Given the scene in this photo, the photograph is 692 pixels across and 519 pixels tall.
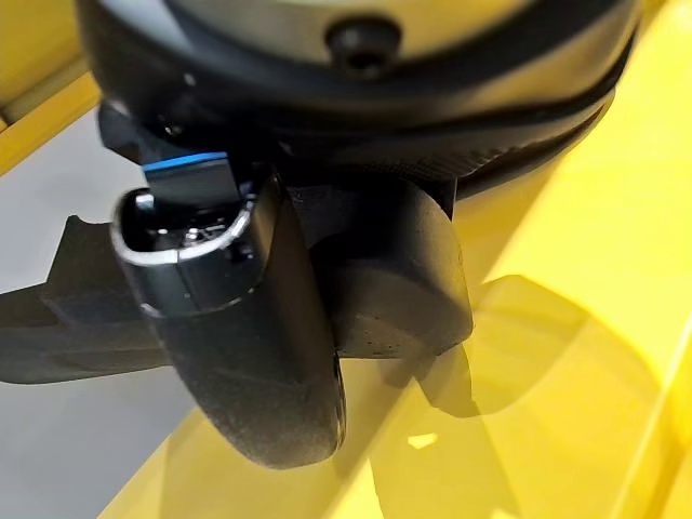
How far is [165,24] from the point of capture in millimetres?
42

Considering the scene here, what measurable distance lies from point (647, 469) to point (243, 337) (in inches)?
5.44

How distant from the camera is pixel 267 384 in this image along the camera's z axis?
2.69 inches

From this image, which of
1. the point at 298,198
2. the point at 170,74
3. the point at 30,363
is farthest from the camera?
the point at 30,363

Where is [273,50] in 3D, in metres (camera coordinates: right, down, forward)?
(-0.010, -0.029, 0.043)

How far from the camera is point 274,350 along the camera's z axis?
0.063 m

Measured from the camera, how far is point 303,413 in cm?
7.6

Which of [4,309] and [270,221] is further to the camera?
[4,309]

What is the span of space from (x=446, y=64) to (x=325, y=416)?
2.98 inches

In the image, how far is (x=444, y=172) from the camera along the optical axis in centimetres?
7.3

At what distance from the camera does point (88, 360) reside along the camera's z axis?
99 millimetres

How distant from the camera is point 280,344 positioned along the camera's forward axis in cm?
6.3

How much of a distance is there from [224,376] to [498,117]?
7.0cm

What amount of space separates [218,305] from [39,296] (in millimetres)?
67

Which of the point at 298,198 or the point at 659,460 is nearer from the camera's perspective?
the point at 298,198

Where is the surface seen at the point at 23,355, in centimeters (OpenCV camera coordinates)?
(-9.9, 2.6, 9.8)

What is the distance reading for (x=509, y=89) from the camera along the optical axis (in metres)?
0.050

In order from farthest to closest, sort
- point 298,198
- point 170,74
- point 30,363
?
point 30,363, point 298,198, point 170,74

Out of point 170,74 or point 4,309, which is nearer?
point 170,74

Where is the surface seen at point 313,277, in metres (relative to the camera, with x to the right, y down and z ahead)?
(-0.007, 0.002, 0.069)

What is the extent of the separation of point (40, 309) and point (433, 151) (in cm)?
10.7

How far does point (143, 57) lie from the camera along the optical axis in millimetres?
45
